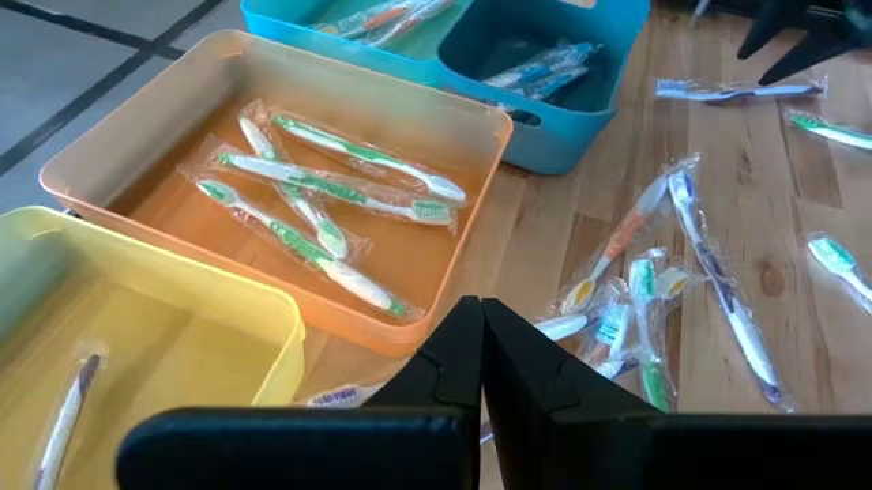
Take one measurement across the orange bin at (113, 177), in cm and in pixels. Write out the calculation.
Physical size ≈ 26.0 cm
Edge pixels: (125, 103), (465, 241)
Size in pixels = sqrt((465 - 125)^2 + (241 - 103)^2) = 367 px
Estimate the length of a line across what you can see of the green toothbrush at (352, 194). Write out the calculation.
Physical size ≈ 18.5 cm
Edge pixels: (220, 161), (451, 219)
Size in pixels = sqrt((451 - 220)^2 + (219 - 161)^2) = 238 px
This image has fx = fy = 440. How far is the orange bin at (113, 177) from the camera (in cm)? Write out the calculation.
Distance from the camera = focal length * physical size / size in pixels = 440 * 26.0 / 367 = 31.2 cm
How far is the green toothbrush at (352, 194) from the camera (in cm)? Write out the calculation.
Distance from the camera = focal length * physical size / size in pixels = 440 * 18.5 / 238 = 34.2 cm
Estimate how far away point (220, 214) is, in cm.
32.9
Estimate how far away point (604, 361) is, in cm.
26.6
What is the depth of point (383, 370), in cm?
27.2
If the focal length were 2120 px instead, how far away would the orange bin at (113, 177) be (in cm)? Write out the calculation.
Distance from the camera = focal length * physical size / size in pixels = 2120 * 26.0 / 367 = 150.2 cm
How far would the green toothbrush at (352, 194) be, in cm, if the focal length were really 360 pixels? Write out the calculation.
Distance from the camera = focal length * physical size / size in pixels = 360 * 18.5 / 238 = 28.0 cm
